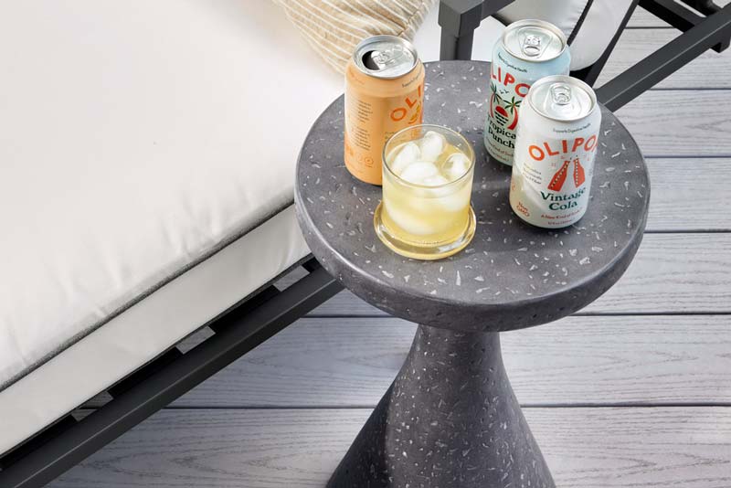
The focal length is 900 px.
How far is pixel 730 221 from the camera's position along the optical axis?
1528 millimetres

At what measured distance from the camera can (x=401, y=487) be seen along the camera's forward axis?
1.07 m

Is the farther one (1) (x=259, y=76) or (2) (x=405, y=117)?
(1) (x=259, y=76)

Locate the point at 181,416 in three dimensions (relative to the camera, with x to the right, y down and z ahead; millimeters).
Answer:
(-268, 251, 1303)

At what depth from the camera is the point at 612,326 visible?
54.7 inches

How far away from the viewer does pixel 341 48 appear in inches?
40.9

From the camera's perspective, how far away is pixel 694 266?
4.81ft

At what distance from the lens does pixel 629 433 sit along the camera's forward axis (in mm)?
1274

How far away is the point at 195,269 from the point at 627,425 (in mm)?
682

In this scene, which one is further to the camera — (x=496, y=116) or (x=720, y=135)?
(x=720, y=135)

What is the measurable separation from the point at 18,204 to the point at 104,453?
0.47 meters

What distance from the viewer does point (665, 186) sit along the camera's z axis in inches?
62.1

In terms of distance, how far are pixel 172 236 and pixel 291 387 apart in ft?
1.52

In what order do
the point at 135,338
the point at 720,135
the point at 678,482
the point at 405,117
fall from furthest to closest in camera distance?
the point at 720,135 → the point at 678,482 → the point at 135,338 → the point at 405,117

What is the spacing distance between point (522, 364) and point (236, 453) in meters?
0.44

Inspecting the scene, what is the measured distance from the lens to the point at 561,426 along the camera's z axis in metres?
1.29

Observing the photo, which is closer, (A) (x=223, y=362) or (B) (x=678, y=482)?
(A) (x=223, y=362)

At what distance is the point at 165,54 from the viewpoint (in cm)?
108

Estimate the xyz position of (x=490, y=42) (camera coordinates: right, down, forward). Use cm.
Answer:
(16, -27, 118)

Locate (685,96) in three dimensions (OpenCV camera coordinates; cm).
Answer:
(62, -28, 173)

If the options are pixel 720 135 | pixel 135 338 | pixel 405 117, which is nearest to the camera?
pixel 405 117

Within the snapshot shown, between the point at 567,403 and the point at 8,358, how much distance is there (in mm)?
787

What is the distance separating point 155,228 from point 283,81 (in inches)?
9.6
